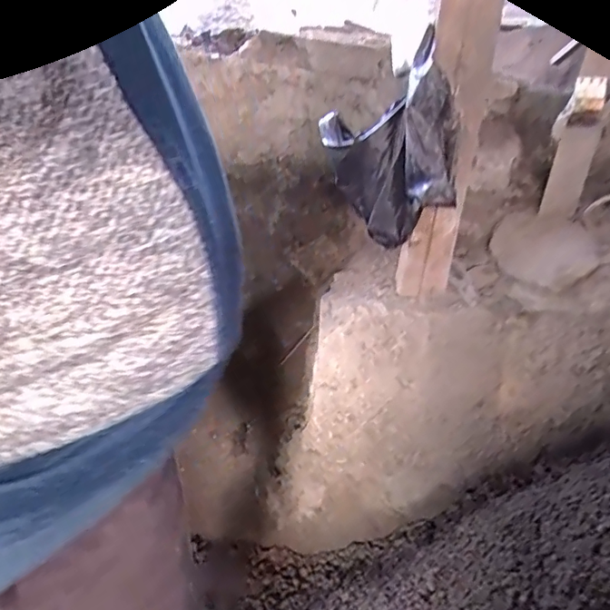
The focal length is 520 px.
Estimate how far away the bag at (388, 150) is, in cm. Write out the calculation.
Edges: (432, 24), (384, 247)
True span ≈ 42.7 cm
Span in the image = √((432 - 384)² + (247 - 24)²) = 228 px
Depth = focal length · true span / span in the image = 520 · 42.7 / 228 = 97.4 cm
